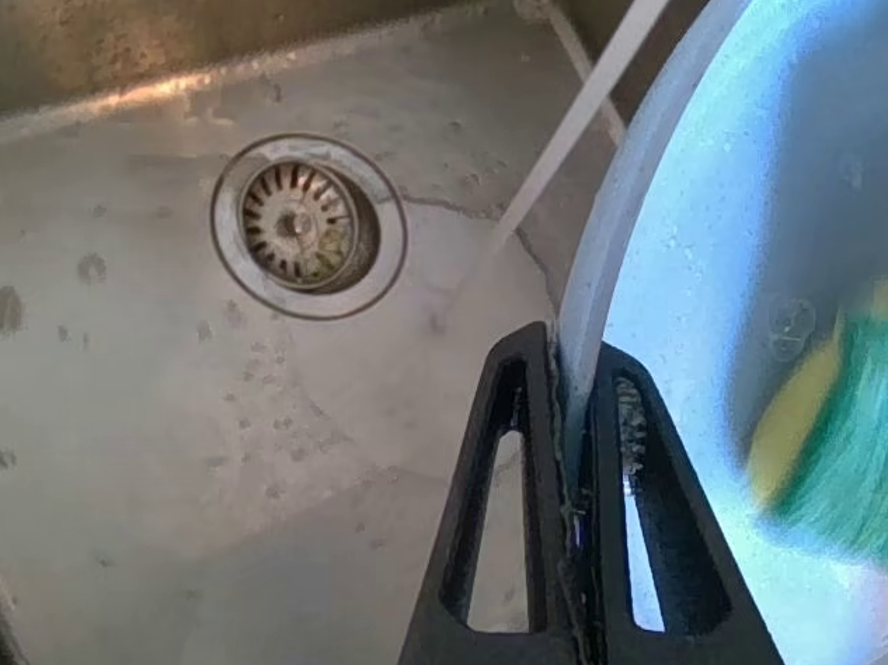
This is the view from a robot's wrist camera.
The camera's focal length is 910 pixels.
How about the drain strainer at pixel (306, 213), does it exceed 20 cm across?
No

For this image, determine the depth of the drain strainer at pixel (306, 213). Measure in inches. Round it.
21 in

